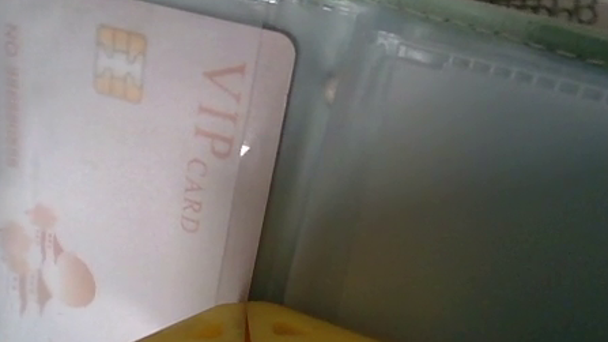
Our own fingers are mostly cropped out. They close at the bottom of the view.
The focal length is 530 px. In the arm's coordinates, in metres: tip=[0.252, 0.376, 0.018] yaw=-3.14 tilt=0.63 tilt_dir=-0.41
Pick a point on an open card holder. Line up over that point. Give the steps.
Open card holder: pixel (482, 206)
Where the gripper would land: (259, 315)
Offset right in the image ≈ 0.036 m
Offset up in the image ≈ 0.028 m
Image right, in the arm's axes = (cos(yaw), sin(yaw)) = (cos(-3.14), sin(-3.14)) = (-1.000, -0.002)
Image up, in the arm's axes = (-sin(yaw), cos(yaw)) = (0.002, -1.000)
Move = offset right · image right + offset up · image up = 0.036 · (-1.000, -0.002) + 0.028 · (0.002, -1.000) = (-0.036, -0.028) m
Goal = tip + move = (0.252, 0.376) + (-0.036, -0.028) = (0.216, 0.348) m
Length of the move = √((-0.036)² + (-0.028)²) = 0.046 m
Lined up before moving (within 0.02 m)? 0.046 ≥ 0.02, so no
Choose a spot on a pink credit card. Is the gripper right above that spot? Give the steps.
Pink credit card: pixel (128, 179)
Where the gripper would land: (259, 315)
Offset right in the image ≈ -0.022 m
Offset up in the image ≈ 0.025 m
Image right, in the arm's axes = (cos(yaw), sin(yaw)) = (cos(-3.14), sin(-3.14)) = (-1.000, -0.002)
Image up, in the arm's axes = (-sin(yaw), cos(yaw)) = (0.002, -1.000)
Move = offset right · image right + offset up · image up = -0.022 · (-1.000, -0.002) + 0.025 · (0.002, -1.000) = (0.022, -0.025) m
Goal = tip + move = (0.252, 0.376) + (0.022, -0.025) = (0.274, 0.351) m
Length of the move = √(0.022² + (-0.025)²) = 0.033 m
Lined up (within 0.02 m)? 0.033 ≥ 0.02, so no
